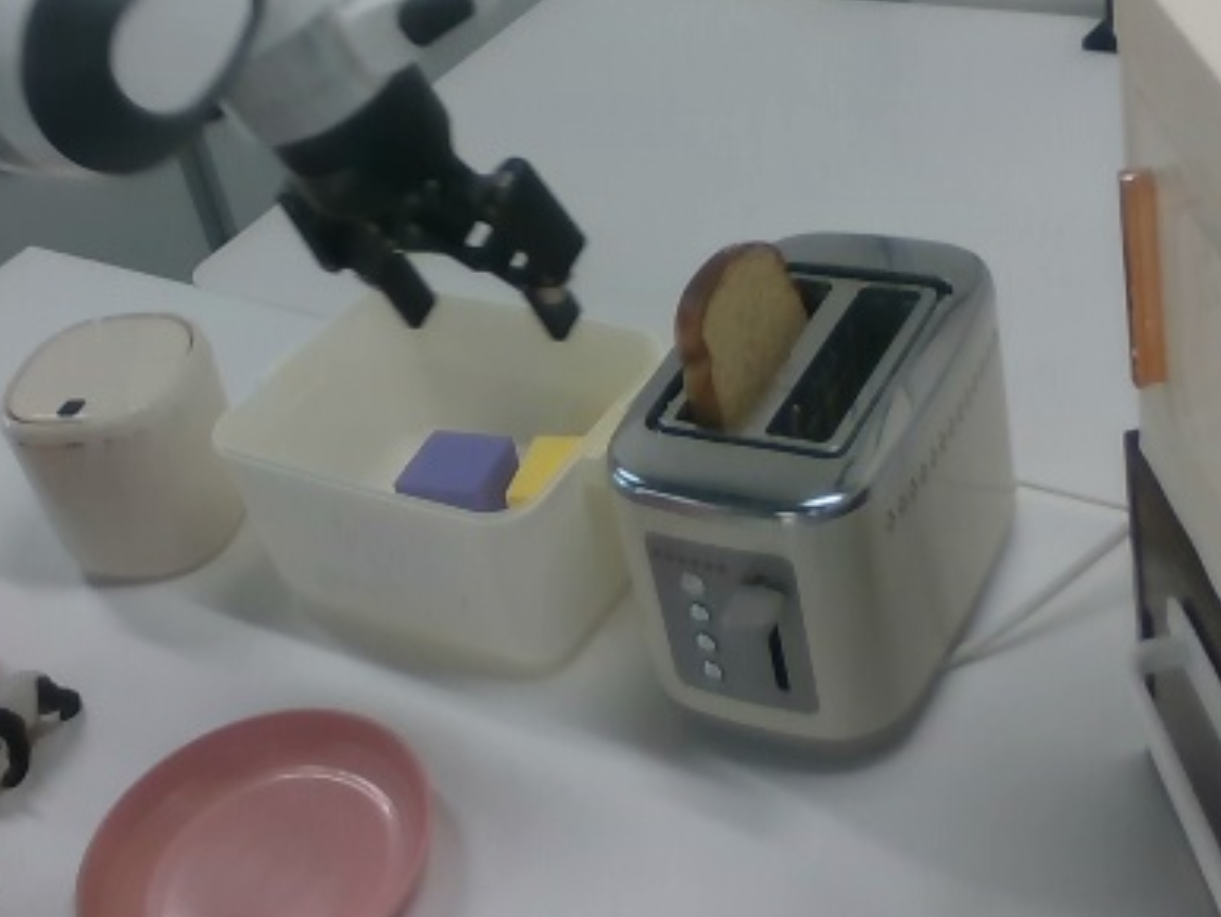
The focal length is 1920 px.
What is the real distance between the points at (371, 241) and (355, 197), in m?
0.065
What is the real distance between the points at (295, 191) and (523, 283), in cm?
12.2
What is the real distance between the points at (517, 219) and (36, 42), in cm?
24.3
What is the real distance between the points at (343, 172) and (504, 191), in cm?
7.1
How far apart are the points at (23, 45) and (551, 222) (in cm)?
26.8
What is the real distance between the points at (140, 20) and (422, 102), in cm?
17.8
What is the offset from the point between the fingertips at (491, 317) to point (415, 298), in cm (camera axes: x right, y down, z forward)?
-3.8, -1.0, 1.9
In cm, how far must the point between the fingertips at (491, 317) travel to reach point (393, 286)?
5.1
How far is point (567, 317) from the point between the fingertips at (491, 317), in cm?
5.8
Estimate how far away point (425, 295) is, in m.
0.974
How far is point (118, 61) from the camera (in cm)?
68.7
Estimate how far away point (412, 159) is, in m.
0.839
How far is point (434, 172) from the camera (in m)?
0.849
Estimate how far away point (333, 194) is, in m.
0.844
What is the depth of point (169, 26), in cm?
70.0
